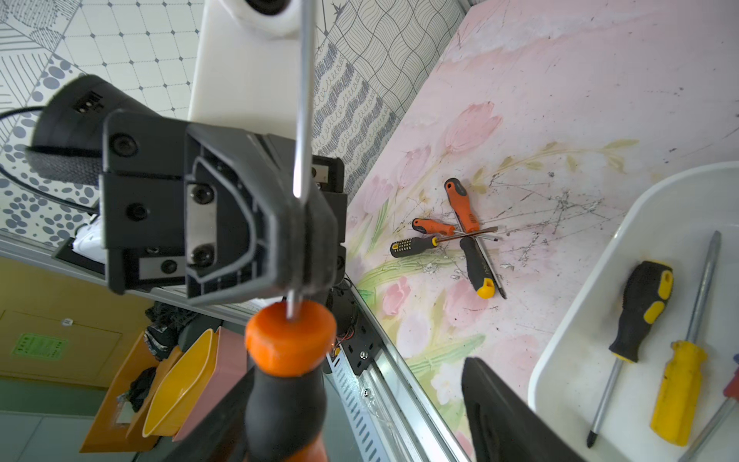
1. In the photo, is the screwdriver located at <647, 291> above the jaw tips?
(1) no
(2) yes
2
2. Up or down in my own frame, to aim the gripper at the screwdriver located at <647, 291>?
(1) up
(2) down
2
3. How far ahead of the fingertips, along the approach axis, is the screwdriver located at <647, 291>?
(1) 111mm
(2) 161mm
1
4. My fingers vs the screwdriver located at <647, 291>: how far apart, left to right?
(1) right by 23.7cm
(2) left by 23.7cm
1
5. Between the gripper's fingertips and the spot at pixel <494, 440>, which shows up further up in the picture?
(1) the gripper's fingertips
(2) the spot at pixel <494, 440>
1
